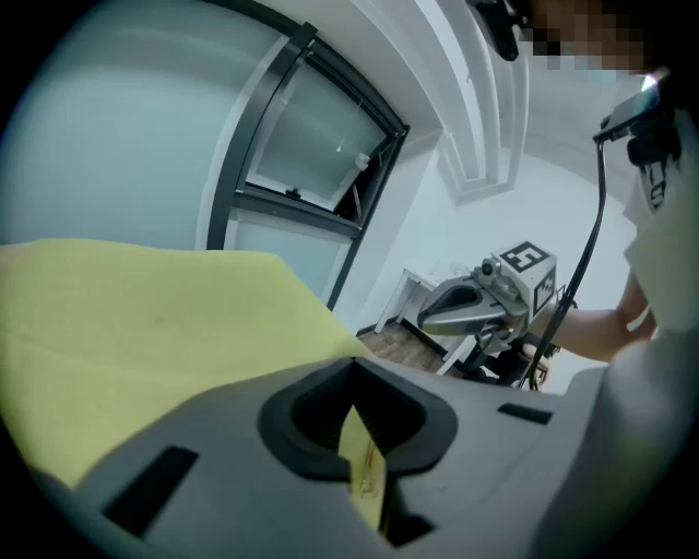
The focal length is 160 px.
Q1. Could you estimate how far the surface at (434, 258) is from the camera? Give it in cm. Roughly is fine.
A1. About 171 cm.

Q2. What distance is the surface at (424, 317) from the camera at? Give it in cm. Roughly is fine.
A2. About 18 cm.

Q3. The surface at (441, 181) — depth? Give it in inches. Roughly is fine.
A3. About 43 in.

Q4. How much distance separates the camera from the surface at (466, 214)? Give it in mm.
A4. About 1539 mm.

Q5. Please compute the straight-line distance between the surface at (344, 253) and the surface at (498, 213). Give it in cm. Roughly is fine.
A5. About 168 cm.

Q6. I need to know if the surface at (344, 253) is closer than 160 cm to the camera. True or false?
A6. True.

